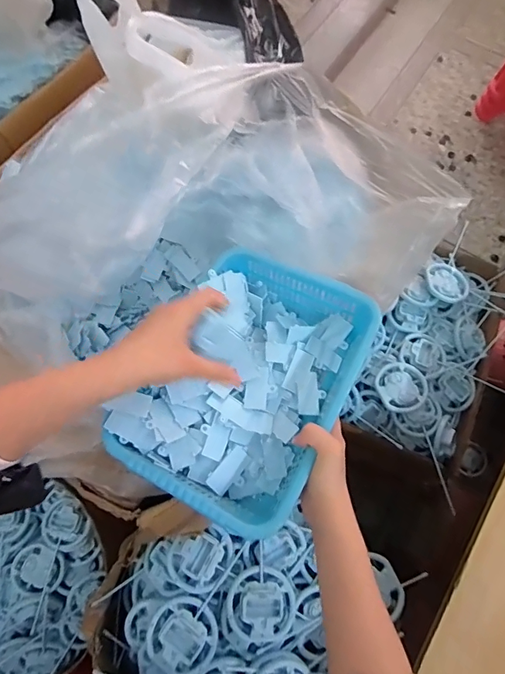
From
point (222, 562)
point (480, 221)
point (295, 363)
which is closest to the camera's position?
point (295, 363)

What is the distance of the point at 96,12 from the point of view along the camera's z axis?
48.3 cm

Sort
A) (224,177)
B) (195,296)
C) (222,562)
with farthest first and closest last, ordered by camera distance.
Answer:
(222,562) > (224,177) > (195,296)

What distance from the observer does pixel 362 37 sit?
5.903 feet

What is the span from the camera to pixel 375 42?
5.908 ft

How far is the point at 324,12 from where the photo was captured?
1874 millimetres

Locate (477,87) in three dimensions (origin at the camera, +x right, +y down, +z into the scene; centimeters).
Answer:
(88.5, -98.4, 170.2)

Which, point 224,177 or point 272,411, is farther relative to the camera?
point 224,177

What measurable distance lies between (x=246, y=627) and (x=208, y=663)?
7.8 centimetres

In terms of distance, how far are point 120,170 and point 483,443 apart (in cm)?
114.4

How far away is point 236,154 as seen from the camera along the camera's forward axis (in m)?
0.58

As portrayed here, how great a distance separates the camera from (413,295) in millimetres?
936

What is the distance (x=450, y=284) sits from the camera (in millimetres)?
922

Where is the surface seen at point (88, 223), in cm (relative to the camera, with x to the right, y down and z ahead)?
(-18.5, -12.8, 48.8)

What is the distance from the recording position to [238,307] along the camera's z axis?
1.746ft

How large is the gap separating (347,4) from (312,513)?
7.245 feet

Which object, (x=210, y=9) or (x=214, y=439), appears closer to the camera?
(x=214, y=439)

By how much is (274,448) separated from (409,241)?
279mm

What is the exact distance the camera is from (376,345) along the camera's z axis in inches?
35.67

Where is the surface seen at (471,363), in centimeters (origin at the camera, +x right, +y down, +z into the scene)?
(45.6, 5.4, 90.2)

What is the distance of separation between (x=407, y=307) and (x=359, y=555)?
2.134 ft

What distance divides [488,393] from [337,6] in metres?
1.76

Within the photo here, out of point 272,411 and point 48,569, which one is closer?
point 272,411
